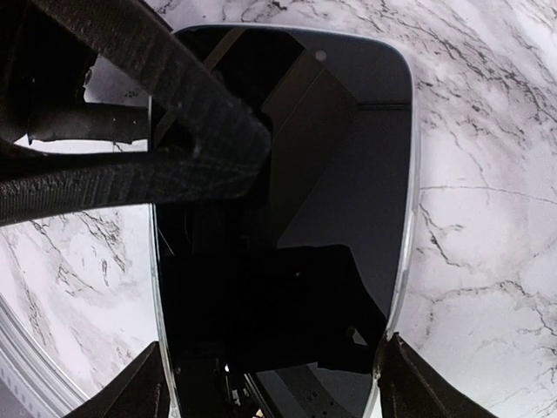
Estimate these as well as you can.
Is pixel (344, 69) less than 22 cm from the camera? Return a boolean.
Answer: True
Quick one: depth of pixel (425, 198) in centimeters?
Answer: Approximately 9.3 cm.
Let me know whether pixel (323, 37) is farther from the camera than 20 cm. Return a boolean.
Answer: False
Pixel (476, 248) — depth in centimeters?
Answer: Pixel (476, 248) sits about 9.0 cm away.
